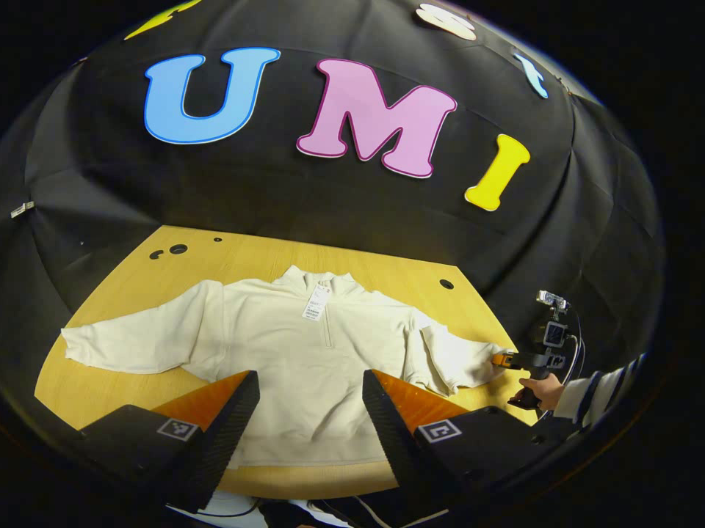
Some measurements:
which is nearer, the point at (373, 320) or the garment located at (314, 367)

garment located at (314, 367)

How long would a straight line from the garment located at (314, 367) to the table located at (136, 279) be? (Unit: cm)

48.6

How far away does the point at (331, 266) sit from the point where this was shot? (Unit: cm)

65.8

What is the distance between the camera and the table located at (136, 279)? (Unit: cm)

39.2

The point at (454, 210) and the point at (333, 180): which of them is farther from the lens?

point at (454, 210)

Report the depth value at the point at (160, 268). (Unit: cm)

45.3

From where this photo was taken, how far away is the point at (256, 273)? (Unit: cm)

54.9

